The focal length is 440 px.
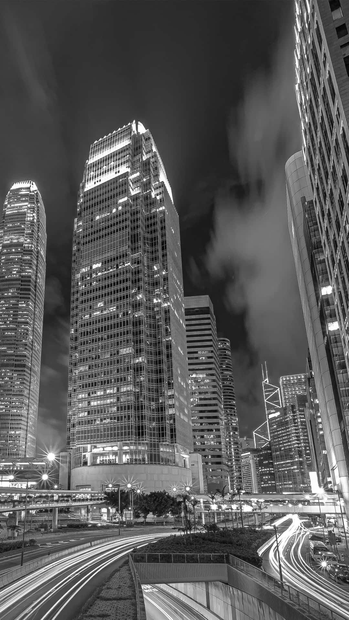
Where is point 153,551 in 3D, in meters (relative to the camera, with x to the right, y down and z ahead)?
(-2.43, 27.33, 50.16)

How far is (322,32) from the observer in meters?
62.9

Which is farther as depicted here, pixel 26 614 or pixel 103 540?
pixel 103 540

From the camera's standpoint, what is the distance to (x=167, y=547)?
172 ft

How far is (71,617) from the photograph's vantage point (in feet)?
102

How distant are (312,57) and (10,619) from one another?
84392 mm

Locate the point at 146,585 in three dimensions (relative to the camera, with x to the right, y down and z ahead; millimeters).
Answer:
(-3550, 34589, 55656)

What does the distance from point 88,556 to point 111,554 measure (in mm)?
3009

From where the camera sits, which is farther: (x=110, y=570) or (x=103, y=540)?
(x=103, y=540)

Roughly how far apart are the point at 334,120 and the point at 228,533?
62.5 m

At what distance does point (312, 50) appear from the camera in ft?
239

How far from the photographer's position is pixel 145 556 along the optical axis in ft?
147

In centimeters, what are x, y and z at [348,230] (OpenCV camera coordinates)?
(2554, -1167, 6519)

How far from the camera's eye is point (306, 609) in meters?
28.5

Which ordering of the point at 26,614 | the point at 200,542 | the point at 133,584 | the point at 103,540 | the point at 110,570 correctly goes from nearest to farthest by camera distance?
the point at 26,614, the point at 133,584, the point at 110,570, the point at 200,542, the point at 103,540

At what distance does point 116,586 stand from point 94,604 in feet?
18.6

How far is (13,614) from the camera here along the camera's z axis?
31.3m

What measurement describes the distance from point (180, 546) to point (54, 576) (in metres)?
16.3

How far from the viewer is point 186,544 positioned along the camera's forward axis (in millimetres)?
55906

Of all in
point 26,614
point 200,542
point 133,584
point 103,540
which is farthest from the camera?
point 103,540

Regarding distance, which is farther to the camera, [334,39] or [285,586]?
[334,39]

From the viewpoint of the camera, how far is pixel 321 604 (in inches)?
1100

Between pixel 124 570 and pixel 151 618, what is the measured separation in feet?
28.6
